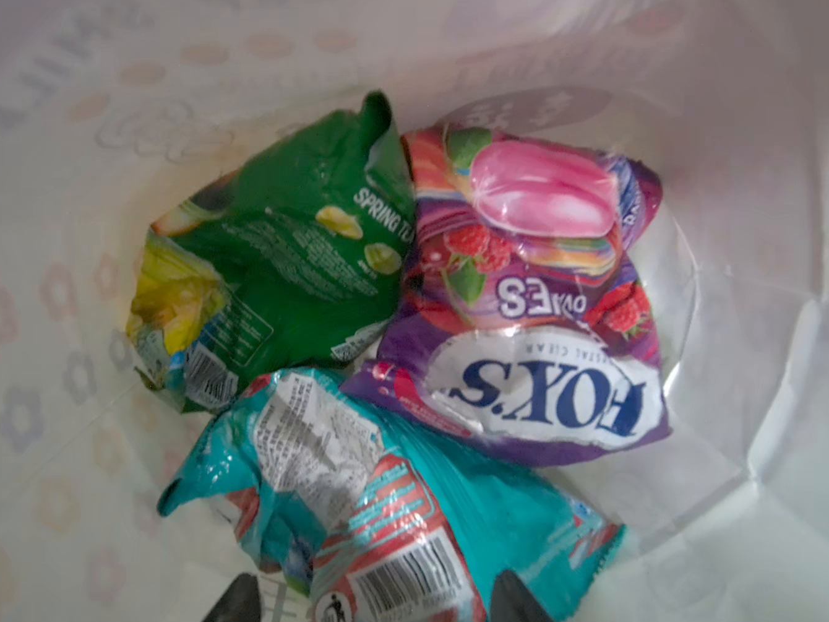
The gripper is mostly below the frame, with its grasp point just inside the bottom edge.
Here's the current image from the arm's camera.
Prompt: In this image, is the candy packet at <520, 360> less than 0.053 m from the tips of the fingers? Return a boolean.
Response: false

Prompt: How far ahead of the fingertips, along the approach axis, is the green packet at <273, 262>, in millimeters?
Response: 85 mm

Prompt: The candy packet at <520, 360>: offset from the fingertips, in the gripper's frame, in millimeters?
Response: right 46 mm; up 26 mm; forward 57 mm

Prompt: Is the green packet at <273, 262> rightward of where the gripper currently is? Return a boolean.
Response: false

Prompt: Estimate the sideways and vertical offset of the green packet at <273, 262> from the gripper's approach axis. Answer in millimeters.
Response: left 38 mm; up 49 mm

